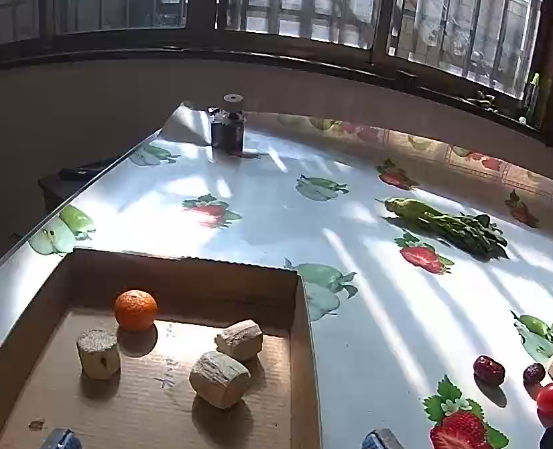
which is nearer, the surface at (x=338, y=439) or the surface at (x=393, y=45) The surface at (x=338, y=439)
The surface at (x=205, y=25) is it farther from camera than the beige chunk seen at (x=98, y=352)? Yep
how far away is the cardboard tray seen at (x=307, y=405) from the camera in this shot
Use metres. 0.24 metres
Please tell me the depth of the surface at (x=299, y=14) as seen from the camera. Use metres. 1.36 metres
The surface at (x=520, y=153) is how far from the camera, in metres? 1.32 metres
